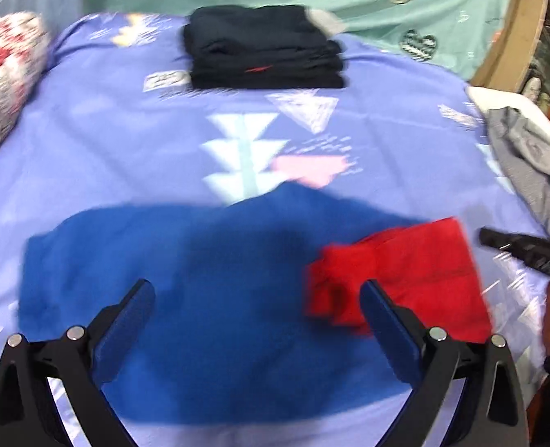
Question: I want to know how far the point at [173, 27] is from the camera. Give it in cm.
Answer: roughly 37 centimeters

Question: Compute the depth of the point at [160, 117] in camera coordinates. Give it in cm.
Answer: roughly 27 centimeters

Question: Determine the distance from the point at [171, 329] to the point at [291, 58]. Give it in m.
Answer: roughly 0.35 meters

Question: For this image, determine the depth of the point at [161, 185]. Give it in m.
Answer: roughly 0.23 meters

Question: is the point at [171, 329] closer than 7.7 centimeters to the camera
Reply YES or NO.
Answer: NO

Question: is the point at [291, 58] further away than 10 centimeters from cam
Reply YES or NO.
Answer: YES

